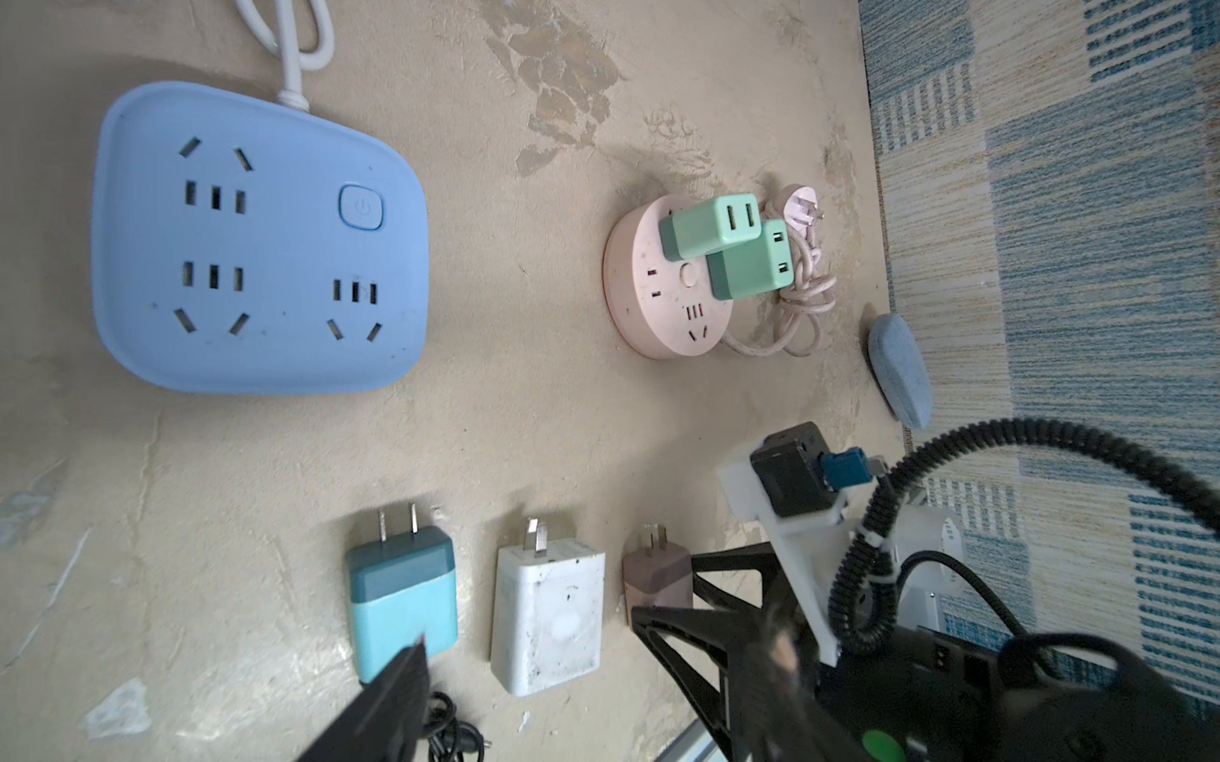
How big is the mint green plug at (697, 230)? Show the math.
Real size: about 6.1 cm
Opposite edges: (662, 242), (758, 210)
Apparent size = sqrt((758 - 662)^2 + (242 - 210)^2) = 101 px
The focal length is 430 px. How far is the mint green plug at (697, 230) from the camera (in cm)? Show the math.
Distance from the camera = focal length * real size / apparent size = 430 * 6.1 / 101 = 26.0 cm
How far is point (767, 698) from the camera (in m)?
0.074
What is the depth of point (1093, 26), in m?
0.437
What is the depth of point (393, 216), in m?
0.164
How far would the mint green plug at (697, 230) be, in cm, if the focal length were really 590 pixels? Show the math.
Distance from the camera = focal length * real size / apparent size = 590 * 6.1 / 101 = 35.6 cm
